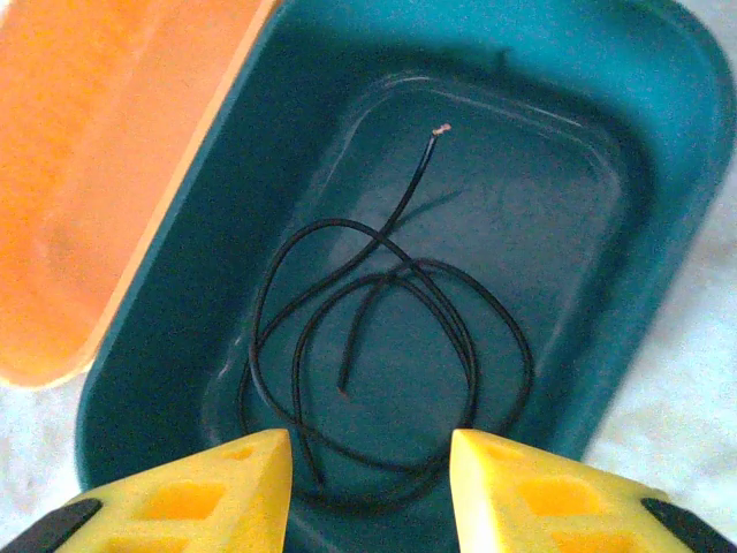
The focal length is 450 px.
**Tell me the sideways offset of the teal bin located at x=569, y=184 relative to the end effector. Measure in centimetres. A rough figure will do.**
right 8

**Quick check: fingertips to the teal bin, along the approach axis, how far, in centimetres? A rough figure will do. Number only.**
12

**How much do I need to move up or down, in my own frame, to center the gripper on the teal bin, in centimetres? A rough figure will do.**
up 3

